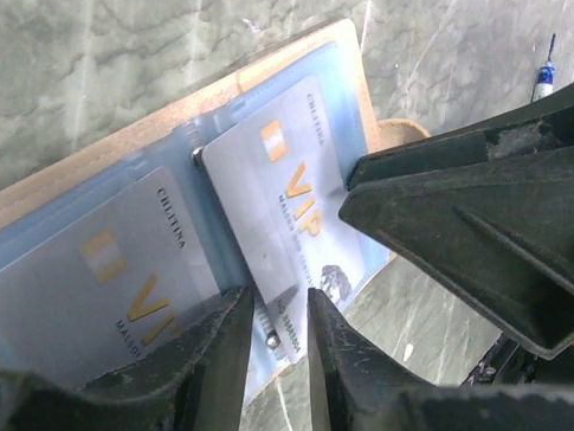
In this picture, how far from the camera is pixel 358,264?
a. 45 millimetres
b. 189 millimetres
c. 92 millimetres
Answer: b
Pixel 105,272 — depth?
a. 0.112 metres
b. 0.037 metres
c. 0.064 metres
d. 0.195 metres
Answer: a
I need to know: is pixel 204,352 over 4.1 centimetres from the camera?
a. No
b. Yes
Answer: b
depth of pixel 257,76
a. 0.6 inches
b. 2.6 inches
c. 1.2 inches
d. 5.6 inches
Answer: d
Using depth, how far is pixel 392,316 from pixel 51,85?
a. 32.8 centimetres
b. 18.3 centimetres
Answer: b
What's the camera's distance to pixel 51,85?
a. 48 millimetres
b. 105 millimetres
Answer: b
